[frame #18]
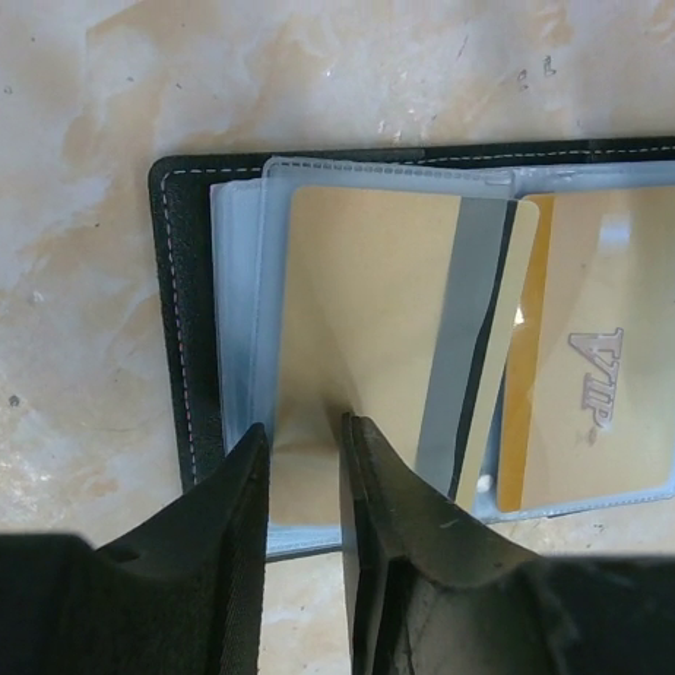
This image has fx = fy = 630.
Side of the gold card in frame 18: right.
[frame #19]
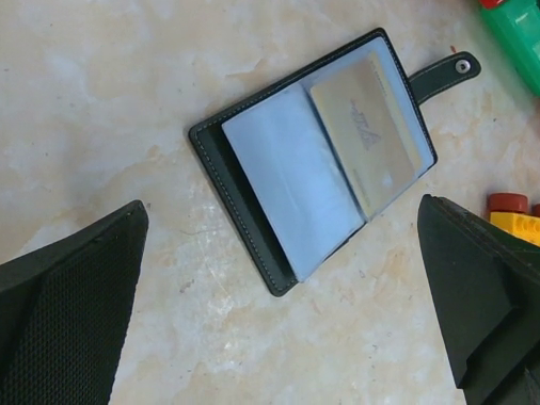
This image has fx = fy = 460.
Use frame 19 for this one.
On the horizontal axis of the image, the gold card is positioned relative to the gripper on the right.
